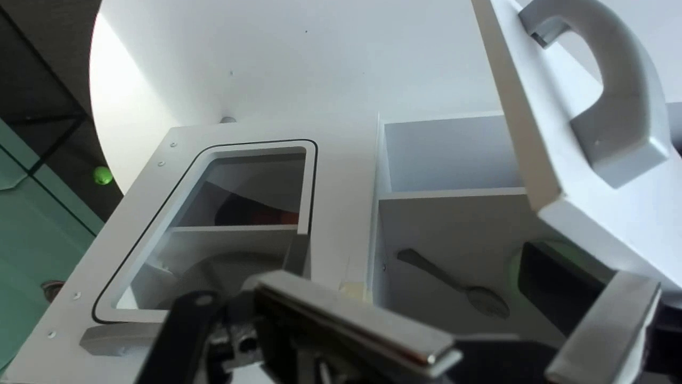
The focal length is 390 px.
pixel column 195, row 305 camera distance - 4.2 in
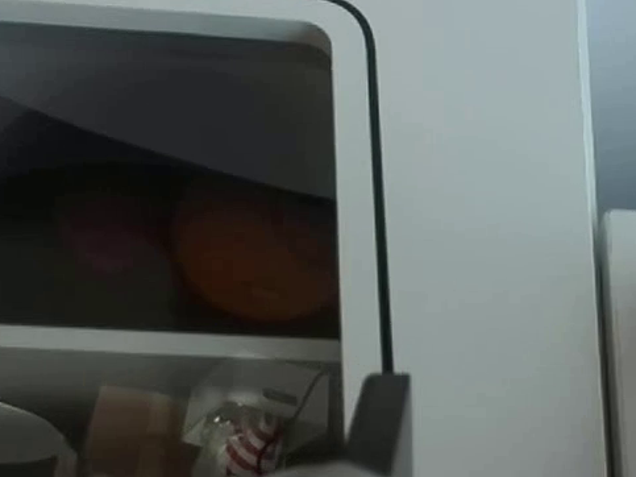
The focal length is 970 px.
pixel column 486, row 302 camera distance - 9.1 in
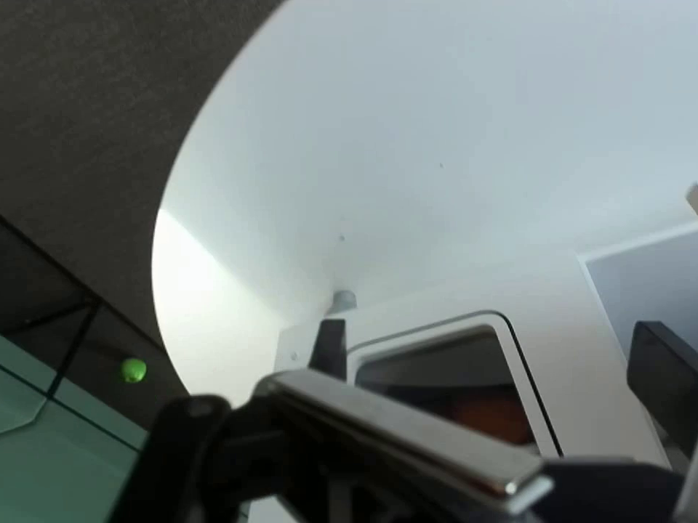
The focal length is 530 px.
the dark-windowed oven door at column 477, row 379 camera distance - 16.0 in
